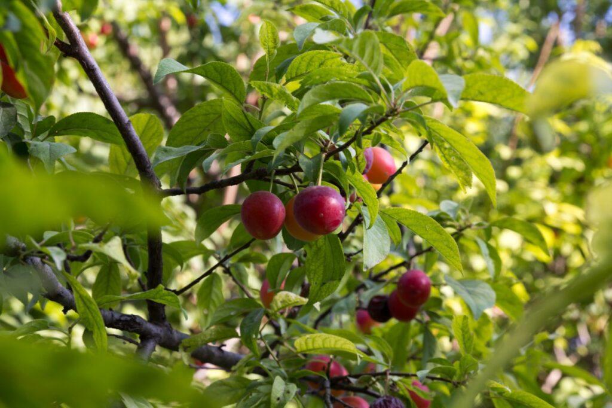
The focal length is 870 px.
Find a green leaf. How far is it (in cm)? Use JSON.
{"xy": [211, 74], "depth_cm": 51.5}
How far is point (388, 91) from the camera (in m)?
0.466
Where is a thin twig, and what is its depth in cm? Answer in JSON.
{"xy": [212, 268], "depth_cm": 59.1}
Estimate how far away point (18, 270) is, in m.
0.496
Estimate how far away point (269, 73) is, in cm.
55.5
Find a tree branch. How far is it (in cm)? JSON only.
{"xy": [124, 319], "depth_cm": 54.6}
